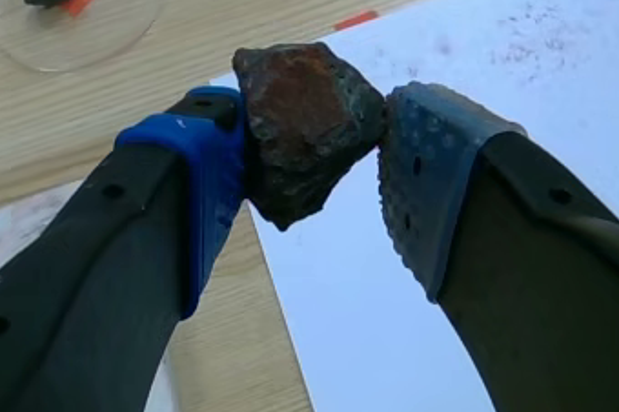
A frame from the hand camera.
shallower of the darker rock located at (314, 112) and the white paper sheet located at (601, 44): The darker rock.
